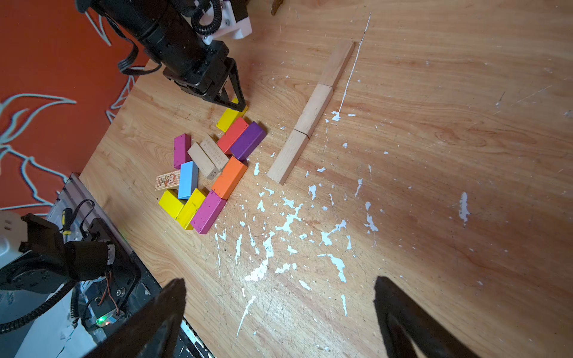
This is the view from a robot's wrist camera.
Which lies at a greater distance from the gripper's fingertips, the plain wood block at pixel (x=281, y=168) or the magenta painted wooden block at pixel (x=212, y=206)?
magenta painted wooden block
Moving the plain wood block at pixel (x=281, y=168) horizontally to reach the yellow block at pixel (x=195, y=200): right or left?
left
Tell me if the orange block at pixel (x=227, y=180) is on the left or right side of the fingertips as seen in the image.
left
